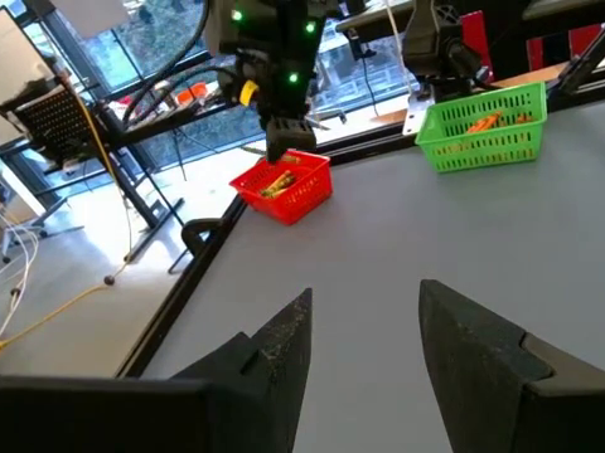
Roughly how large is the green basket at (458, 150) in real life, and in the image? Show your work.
Actual size ~ 15.7 cm
Edges: (415, 138), (546, 119)
Size in the image = sqrt((546 - 415)**2 + (138 - 119)**2) = 132 px
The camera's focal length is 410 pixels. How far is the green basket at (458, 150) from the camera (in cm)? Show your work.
Distance from the camera = focal length * actual size / size in the image = 410 * 15.7 / 132 = 48.8 cm
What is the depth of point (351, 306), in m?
0.419
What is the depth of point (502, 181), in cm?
48.8
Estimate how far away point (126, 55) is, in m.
3.337
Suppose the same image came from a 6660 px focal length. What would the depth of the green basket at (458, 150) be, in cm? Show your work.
Distance from the camera = focal length * actual size / size in the image = 6660 * 15.7 / 132 = 792.1 cm
